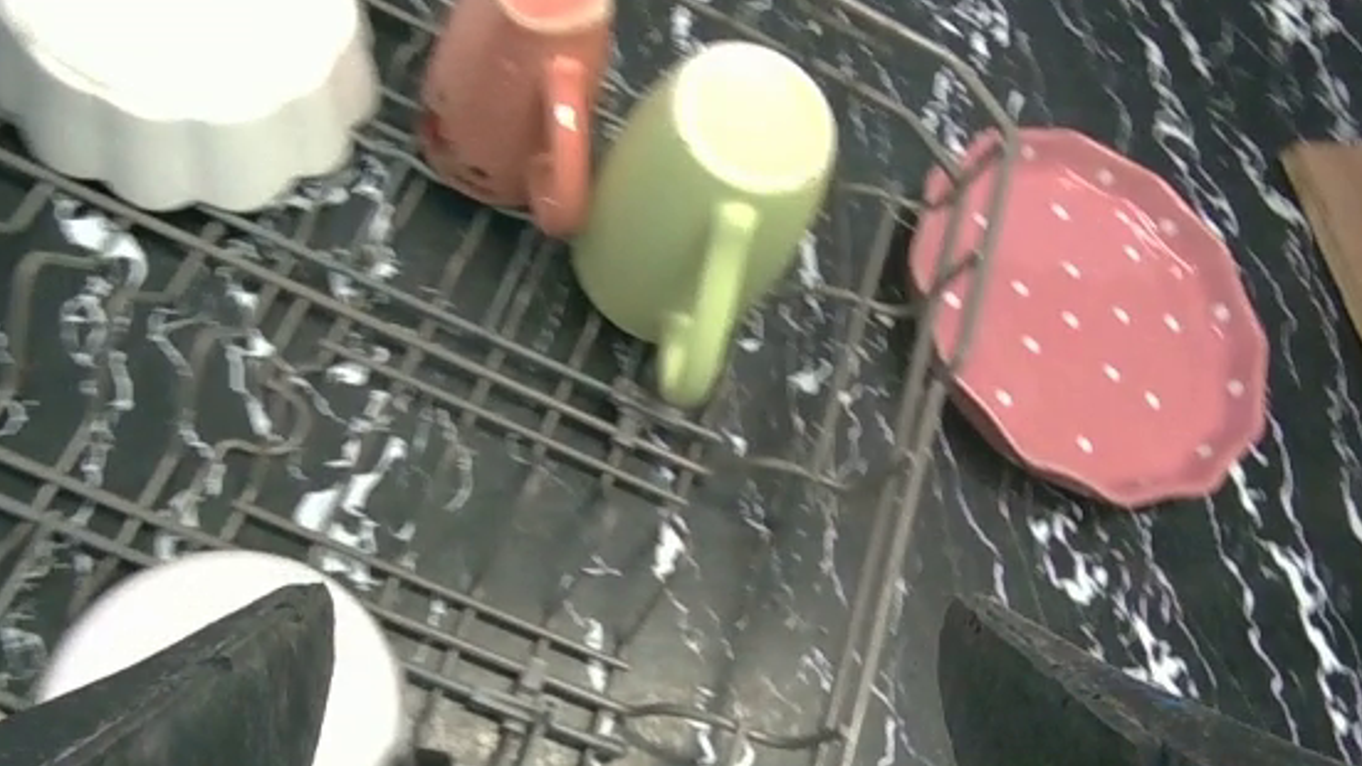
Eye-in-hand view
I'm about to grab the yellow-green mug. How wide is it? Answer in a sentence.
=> To grasp the yellow-green mug, the gripper must open about 3.0 inches.
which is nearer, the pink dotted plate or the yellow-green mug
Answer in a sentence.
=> Weighing the pink dotted plate against the yellow-green mug for camera distance, the nearer is the yellow-green mug.
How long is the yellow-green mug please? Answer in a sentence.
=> The longest visible dimension of the yellow-green mug is 4.5 inches.
